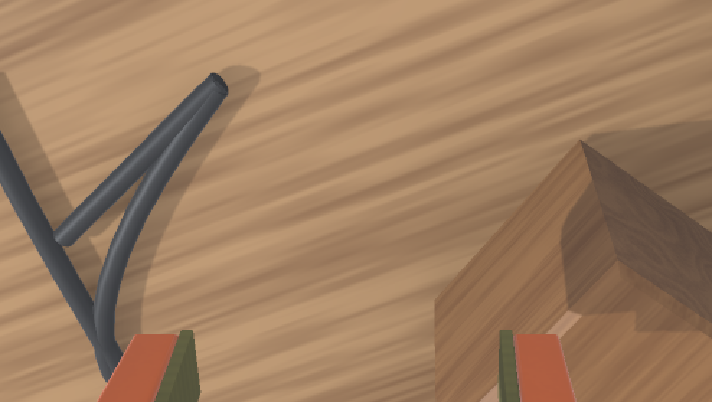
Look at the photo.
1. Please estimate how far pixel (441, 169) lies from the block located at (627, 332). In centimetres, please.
4.6 centimeters
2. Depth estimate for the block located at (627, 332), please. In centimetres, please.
13.6 centimeters
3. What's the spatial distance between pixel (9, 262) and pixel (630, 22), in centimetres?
11.3 centimeters
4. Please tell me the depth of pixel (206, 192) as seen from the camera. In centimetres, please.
17.5 centimeters
